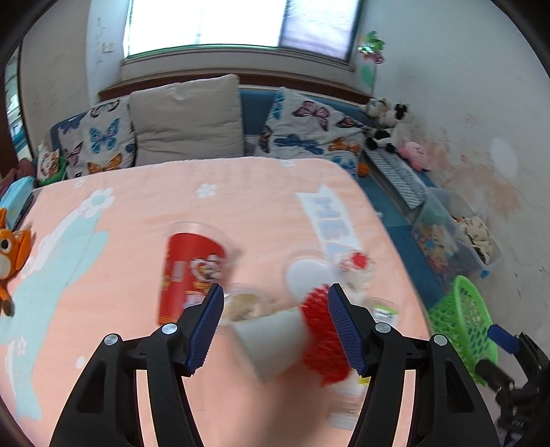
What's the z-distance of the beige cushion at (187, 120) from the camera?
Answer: 87.0 centimetres
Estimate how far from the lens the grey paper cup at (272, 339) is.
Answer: 17.9 centimetres
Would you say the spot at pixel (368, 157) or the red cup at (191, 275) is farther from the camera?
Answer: the spot at pixel (368, 157)
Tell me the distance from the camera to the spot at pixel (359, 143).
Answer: 111.2 centimetres
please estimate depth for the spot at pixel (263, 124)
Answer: 106.3 centimetres
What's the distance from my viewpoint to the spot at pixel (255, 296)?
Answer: 22.3 centimetres
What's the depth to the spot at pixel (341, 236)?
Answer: 37.0 centimetres
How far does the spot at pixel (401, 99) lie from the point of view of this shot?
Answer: 102.4 centimetres
